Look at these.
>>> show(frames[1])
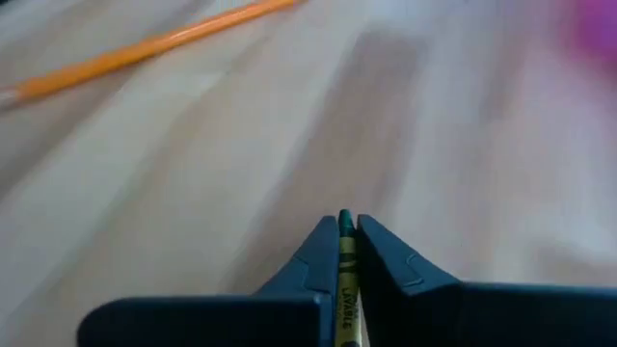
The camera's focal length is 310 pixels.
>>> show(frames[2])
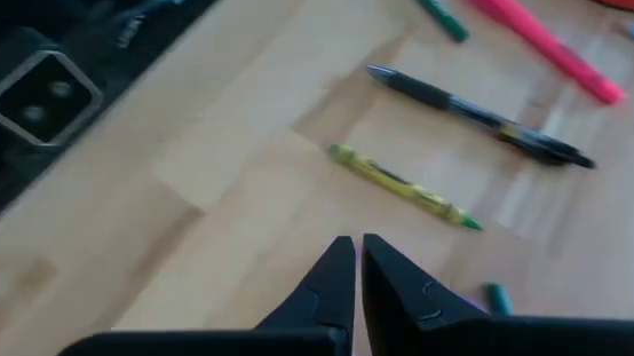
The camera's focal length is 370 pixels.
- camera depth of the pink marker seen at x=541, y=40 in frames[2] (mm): 239
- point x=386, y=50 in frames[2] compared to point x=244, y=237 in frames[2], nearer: point x=244, y=237 in frames[2]
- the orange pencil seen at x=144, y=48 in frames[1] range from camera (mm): 166
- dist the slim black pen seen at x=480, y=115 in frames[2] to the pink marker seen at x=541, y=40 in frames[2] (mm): 74
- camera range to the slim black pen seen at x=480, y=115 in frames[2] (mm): 219
